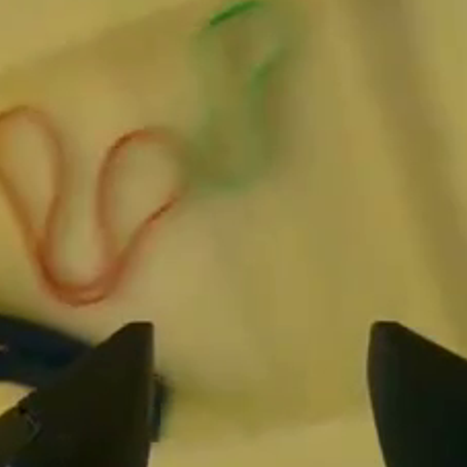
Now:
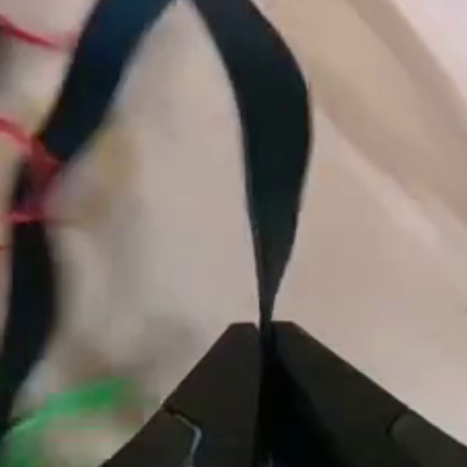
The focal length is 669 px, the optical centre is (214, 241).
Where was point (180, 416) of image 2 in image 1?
on the gripper
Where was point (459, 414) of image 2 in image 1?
out of view
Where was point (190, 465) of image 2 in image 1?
on the gripper
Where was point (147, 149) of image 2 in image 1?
out of view
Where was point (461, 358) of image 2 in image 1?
out of view
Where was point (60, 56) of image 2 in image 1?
out of view
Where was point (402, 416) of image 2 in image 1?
on the gripper
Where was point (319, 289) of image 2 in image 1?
out of view
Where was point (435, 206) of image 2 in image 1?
out of view
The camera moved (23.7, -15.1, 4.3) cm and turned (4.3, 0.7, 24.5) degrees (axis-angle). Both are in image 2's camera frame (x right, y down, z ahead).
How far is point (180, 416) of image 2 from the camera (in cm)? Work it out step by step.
Same point in image 1: it moves with the camera, so can't triangulate
Depth ≈ 7.2 cm
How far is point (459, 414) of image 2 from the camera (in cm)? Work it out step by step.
Same point in image 1: out of view, so can't triangulate
Depth ≈ 16.5 cm
